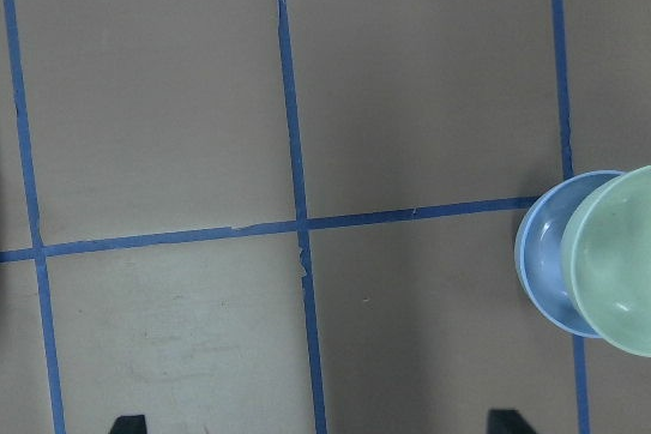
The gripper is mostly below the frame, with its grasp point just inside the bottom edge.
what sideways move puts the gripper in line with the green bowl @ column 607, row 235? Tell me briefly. Around 265 mm to the right.
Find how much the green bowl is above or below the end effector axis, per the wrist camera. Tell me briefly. Approximately 15 mm up.
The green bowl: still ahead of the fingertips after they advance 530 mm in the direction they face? no
